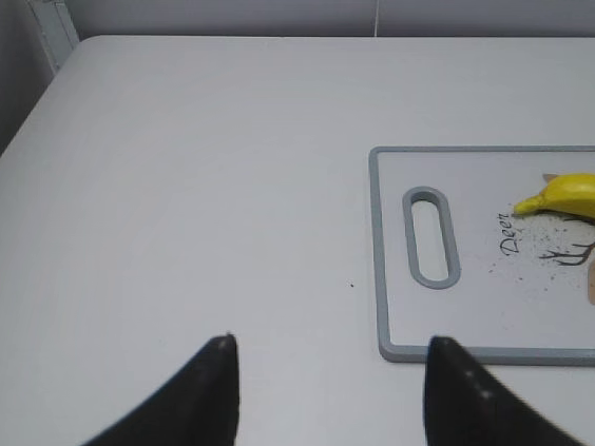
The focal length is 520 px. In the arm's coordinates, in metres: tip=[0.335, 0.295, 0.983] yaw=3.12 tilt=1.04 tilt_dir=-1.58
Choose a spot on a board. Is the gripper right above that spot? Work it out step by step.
Board: pixel (478, 316)
Where the gripper would land: below the image
Error right in the image ≈ 0.111 m
Error up in the image ≈ 0.148 m
Image right, in the arm's axes = (cos(yaw), sin(yaw)) = (cos(3.12), sin(3.12)) = (-1.000, 0.022)
Image up, in the arm's axes = (-sin(yaw), cos(yaw)) = (-0.022, -1.000)
Move = error right × image right + error up × image up = 0.111 × (-1.000, 0.022) + 0.148 × (-0.022, -1.000) = (-0.114, -0.146) m
Goal = tip + move = (0.335, 0.295) + (-0.114, -0.146) = (0.221, 0.149) m
Length of the move = √((-0.114)² + (-0.146)²) = 0.185 m
Lined up (within 0.02 m)? 0.185 ≥ 0.02, so no
